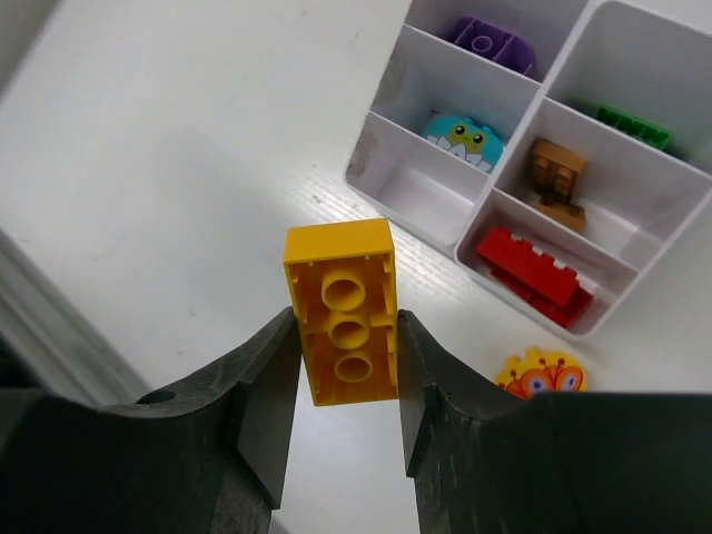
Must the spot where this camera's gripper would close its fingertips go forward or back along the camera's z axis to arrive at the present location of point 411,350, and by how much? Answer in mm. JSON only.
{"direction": "back", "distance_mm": 42}

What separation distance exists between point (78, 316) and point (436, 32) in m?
0.437

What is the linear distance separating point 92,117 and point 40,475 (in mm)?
556

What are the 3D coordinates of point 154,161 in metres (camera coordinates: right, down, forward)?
(-0.219, -0.105, 0.449)

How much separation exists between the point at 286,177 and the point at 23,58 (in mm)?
407

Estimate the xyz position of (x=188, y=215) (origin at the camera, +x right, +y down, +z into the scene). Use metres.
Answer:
(-0.174, -0.048, 0.427)

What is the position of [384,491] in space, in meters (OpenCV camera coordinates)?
(0.015, 0.179, 0.341)

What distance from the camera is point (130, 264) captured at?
1.445ft

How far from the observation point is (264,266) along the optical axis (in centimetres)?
39.6

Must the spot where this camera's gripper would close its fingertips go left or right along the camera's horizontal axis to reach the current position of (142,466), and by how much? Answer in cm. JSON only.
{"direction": "left", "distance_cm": 2.0}

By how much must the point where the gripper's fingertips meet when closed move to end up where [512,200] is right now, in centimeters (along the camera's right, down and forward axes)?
(9.1, -5.6, 10.5)

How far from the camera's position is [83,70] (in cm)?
49.6

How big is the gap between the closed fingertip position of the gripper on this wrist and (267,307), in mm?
255

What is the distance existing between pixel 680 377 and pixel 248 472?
1.053 feet

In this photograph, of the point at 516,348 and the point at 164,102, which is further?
the point at 164,102

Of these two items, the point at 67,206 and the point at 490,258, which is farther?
the point at 67,206

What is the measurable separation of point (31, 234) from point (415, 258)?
0.437m

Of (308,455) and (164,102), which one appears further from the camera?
(164,102)

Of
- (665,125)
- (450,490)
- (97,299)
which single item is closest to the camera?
(450,490)

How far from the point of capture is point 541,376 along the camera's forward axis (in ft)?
0.955

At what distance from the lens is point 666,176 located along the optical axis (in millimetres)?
228

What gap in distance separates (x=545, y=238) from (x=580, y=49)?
0.106 m

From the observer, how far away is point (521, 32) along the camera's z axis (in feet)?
0.921

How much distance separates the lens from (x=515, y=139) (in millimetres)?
245

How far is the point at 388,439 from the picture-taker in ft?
1.133

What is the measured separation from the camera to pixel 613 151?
0.239 meters

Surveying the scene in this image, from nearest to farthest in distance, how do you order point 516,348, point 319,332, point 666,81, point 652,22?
point 319,332 → point 652,22 → point 666,81 → point 516,348
